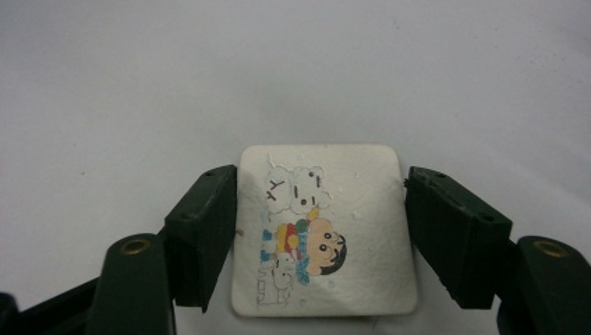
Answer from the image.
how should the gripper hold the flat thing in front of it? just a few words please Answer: gently, by its opposite side edges
Is point [326, 74] nearer the camera than the cartoon tile at [324, 231], or is it the reverse? Answer: The cartoon tile at [324, 231].
Determine whether point [403, 193] is positioned at a distance of less than 0.04 metres from the camera. (Y/N) Answer: N.
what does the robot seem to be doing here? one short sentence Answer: it seems to be grasping a white cartoon-printed square between its two fingers.
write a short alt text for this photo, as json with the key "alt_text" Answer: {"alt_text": "black gripper fingers on either side of a white square with a cartoon print, over a pale surface"}
Out of point [522, 190] and point [78, 71], which is closer in? Answer: Point [522, 190].
